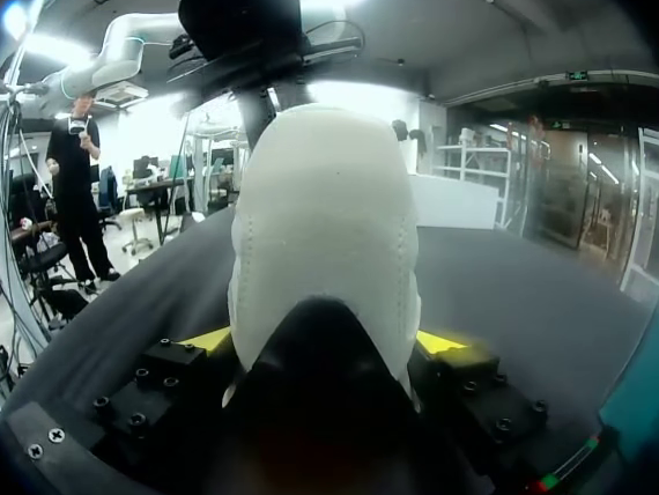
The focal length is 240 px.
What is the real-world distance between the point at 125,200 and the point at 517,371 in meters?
4.871

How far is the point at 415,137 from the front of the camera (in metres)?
4.356

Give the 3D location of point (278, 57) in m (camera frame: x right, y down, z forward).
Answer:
(-0.031, -0.116, 0.114)

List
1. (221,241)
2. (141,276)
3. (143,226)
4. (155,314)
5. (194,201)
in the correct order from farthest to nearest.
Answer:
1. (143,226)
2. (194,201)
3. (221,241)
4. (141,276)
5. (155,314)

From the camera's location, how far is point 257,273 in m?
0.082

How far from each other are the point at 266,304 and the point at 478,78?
4.891 metres

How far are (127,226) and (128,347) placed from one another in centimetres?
428.3

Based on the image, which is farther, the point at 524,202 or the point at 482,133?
the point at 482,133

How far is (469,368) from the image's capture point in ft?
0.222

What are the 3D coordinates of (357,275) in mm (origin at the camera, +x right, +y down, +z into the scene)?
(9, 9, 79)

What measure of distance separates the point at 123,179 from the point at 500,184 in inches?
264.65

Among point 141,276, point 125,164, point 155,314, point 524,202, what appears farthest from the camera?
point 125,164

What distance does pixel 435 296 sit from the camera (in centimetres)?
20.2

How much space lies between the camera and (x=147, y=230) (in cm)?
284.2

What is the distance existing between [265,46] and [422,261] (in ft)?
0.886

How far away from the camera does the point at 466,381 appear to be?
63 millimetres

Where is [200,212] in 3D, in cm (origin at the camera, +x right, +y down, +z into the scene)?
(-118.0, -32.1, 200.5)

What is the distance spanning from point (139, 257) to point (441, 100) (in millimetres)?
5819

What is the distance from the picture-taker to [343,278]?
0.258 ft

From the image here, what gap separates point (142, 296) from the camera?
168 mm

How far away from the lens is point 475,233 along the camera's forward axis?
434 mm

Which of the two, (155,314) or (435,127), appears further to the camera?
(435,127)

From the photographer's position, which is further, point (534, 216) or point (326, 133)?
point (534, 216)
